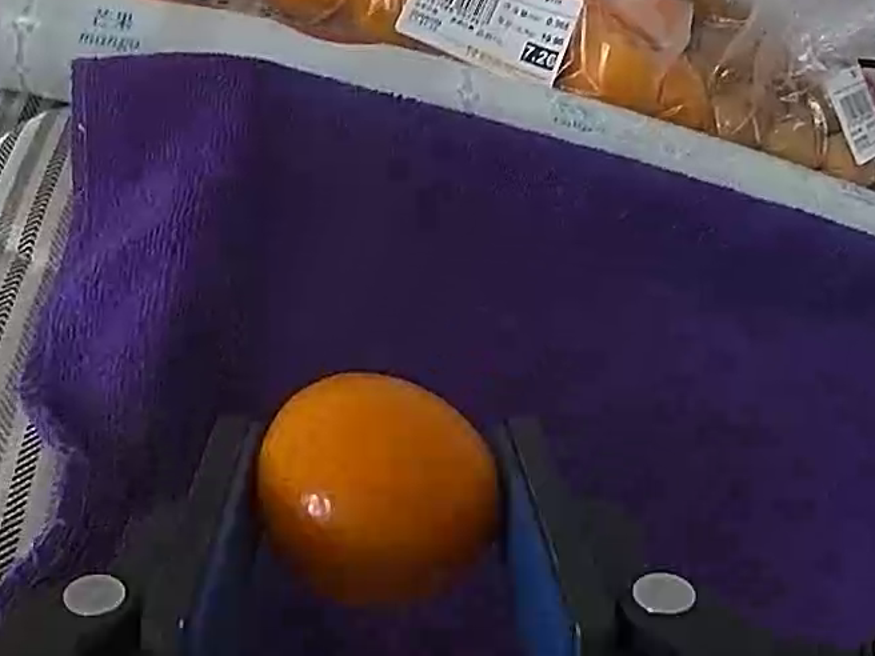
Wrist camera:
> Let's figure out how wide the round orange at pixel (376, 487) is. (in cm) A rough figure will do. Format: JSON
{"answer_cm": 3}
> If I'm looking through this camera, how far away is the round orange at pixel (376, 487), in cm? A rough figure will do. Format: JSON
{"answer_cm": 10}
